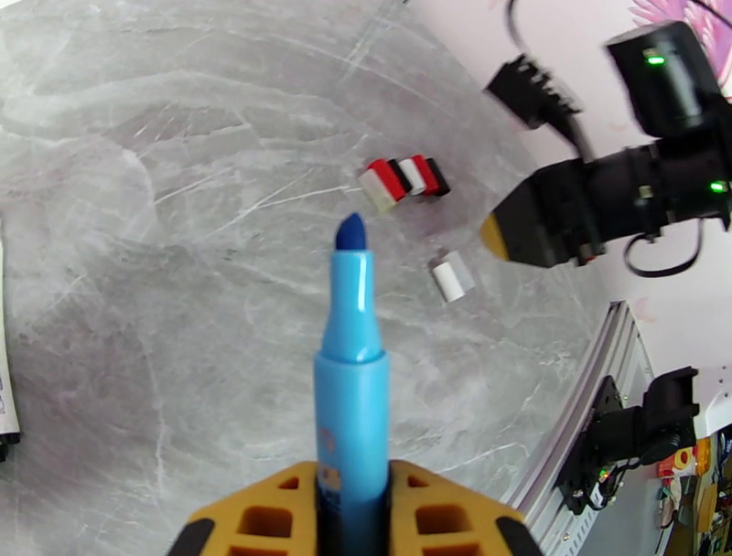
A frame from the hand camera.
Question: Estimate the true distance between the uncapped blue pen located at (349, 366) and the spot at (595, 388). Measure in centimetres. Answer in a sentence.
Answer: The estimated distance from the spot at (595, 388) to the uncapped blue pen located at (349, 366) is 47.2 centimetres.

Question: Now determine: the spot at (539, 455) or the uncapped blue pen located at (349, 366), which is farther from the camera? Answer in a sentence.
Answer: Of the pair the spot at (539, 455) and the uncapped blue pen located at (349, 366), the one farther out is the spot at (539, 455).

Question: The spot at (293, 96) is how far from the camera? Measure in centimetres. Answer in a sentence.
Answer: The camera is separated from the spot at (293, 96) by 31.3 centimetres.

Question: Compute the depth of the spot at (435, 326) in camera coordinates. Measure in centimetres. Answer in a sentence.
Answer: The estimated depth of the spot at (435, 326) from the camera is 30.0 centimetres.

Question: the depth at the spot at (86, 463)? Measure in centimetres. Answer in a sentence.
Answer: The spot at (86, 463) lies at roughly 14.6 centimetres from the camera.

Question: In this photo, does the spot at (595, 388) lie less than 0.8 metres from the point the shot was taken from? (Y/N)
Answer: Y

